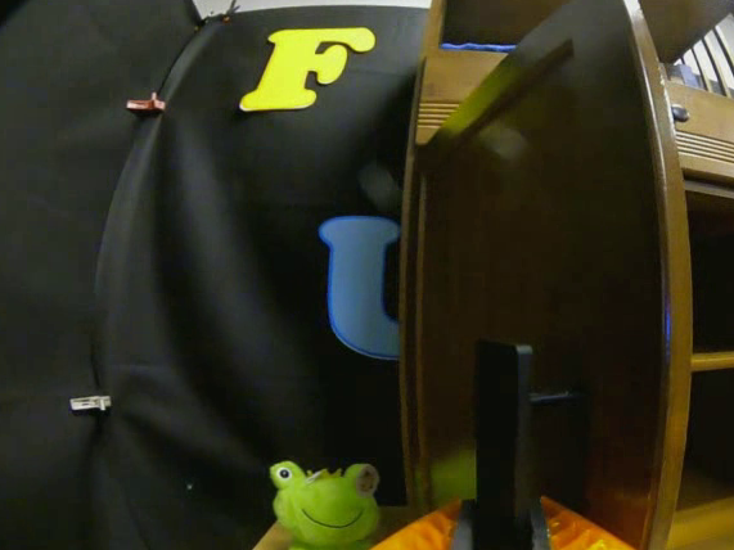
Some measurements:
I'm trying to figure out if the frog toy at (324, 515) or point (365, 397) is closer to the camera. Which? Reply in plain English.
Weighing the frog toy at (324, 515) against point (365, 397) for camera distance, the nearer is the frog toy at (324, 515).

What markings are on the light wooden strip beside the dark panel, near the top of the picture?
Parallel horizontal grooves

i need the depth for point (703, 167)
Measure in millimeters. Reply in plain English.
Point (703, 167) is at a depth of 313 mm.

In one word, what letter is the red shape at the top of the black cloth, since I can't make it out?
F (yellow)

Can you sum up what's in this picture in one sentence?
A green frog toy sits in front of a black cloth backdrop with a yellow F and a blue letter on it, next to brown wooden furniture.

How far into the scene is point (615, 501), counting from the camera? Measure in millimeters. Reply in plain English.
Point (615, 501) appears at a camera distance of 104 mm.

